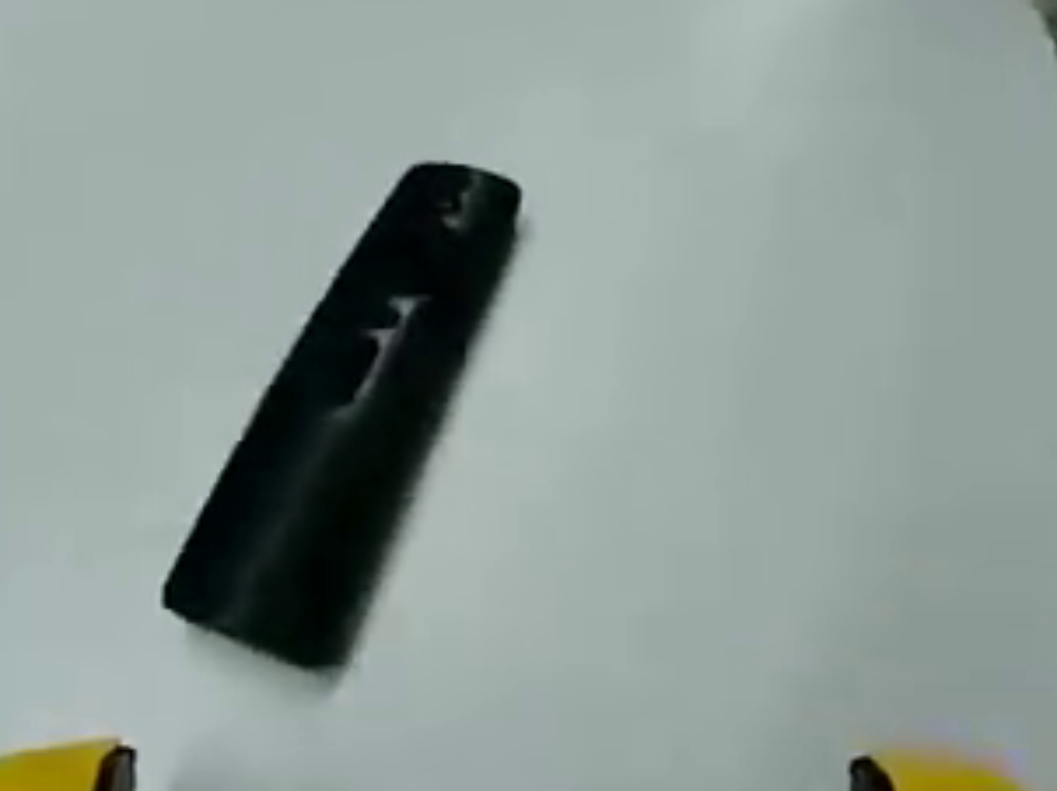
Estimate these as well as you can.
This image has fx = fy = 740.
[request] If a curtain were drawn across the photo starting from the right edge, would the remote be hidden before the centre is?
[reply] no
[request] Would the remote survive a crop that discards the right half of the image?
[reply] yes
